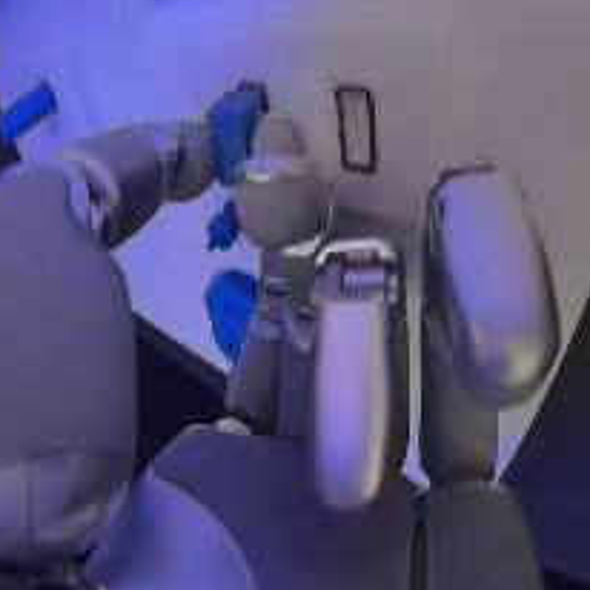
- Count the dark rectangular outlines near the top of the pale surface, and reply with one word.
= One
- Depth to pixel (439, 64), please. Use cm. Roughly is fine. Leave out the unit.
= 9
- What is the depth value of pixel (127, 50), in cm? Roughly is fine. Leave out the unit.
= 14
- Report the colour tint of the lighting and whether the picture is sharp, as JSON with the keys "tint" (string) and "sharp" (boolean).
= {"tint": "blue-purple", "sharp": false}
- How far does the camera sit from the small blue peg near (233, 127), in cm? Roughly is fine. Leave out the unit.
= 11
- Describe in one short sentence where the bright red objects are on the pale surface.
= The brightly coloured objects on the pale surface are blue, not red.
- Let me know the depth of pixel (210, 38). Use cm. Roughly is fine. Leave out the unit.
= 12
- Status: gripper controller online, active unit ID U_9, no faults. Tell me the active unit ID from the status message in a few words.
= Unit ID U_9
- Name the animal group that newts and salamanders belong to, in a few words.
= Amphibians
